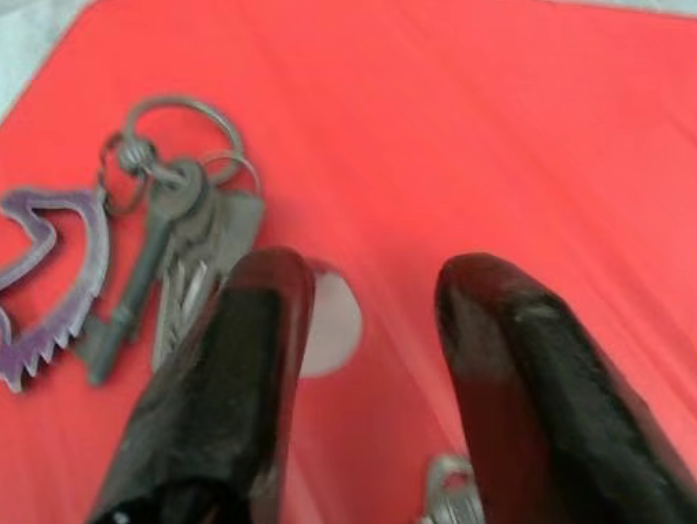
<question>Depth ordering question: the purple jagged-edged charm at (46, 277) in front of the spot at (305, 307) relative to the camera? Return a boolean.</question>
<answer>false</answer>
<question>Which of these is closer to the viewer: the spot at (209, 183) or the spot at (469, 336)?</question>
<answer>the spot at (469, 336)</answer>
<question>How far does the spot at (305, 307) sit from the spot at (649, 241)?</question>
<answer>roughly 0.09 m</answer>
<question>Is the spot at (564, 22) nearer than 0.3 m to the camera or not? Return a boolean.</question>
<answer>true</answer>
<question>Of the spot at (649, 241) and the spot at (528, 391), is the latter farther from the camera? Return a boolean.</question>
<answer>false</answer>
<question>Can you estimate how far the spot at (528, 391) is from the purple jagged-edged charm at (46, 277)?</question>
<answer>roughly 0.13 m</answer>
